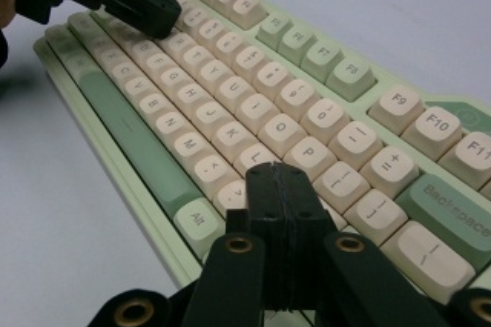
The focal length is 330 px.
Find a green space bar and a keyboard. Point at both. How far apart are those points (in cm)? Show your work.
Green space bar: at (171, 184), depth ≈ 15.2 cm
Keyboard: at (215, 100), depth ≈ 18.4 cm
Offset in the image plane ≈ 4.8 cm
Depth offset = 18.4 - 15.2 = 3.2 cm
Total distance = sqrt(offset in the image plane^2 + depth offset^2) = sqrt(4.8^2 + 3.2^2) = 5.8 cm
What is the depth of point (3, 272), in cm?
16.9
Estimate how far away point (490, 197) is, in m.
0.126
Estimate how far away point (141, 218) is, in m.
0.151
